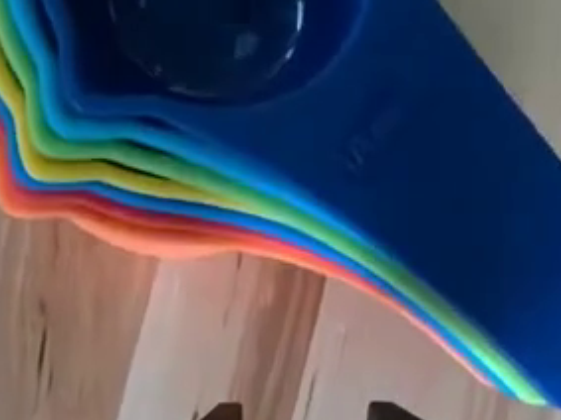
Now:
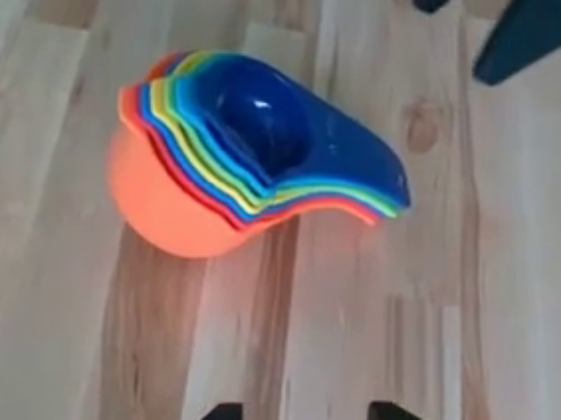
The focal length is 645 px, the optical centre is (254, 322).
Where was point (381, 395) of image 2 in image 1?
[474, 413]
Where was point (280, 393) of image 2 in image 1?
[297, 395]
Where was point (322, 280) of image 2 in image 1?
hidden
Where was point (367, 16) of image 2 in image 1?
out of view
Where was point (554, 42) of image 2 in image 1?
moved
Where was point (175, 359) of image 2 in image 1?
[116, 317]
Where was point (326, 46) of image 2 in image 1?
out of view
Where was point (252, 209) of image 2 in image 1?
moved
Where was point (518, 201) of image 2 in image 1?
out of view
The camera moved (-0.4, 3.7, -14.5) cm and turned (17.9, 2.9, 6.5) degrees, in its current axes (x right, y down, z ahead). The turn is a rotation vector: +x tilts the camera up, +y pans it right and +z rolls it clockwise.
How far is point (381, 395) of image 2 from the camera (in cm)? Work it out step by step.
Same point in image 1: (474, 413)
Lens distortion: small
Without the rotation = (474, 413) rotated by (-17.9, -2.9, -6.5) degrees = (478, 604)
Shift in y = 604 - 395 = 209 px
Pixels from centre = 604 - 322 = 282 px
Depth = (focal length · move down - pixels from centre · move ahead) / shift = (645 · 3.7 - 282 · (-14.5)) / 209 = (2386.5 - (-4089)) / 209 = 6475.5 / 209 = 31.0 cm
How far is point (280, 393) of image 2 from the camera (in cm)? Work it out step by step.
Same point in image 1: (297, 395)
Lens distortion: small
Without the rotation = (297, 395) rotated by (-17.9, -2.9, -6.5) degrees = (287, 609)
Shift in y = 609 - 393 = 216 px
Pixels from centre = 609 - 322 = 287 px
Depth = (focal length · move down - pixels from centre · move ahead) / shift = (645 · 3.7 - 287 · (-14.5)) / 216 = (2386.5 - (-4161.5)) / 216 = 6548 / 216 = 30.3 cm
